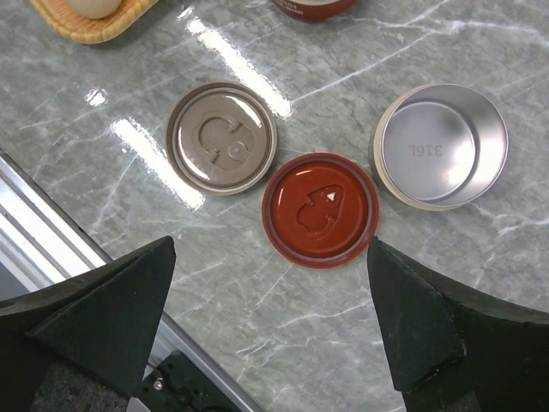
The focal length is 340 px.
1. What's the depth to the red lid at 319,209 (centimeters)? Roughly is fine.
35
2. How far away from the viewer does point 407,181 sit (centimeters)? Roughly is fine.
34
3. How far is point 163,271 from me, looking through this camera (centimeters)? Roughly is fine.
14
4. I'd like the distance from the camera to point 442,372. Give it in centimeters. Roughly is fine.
8
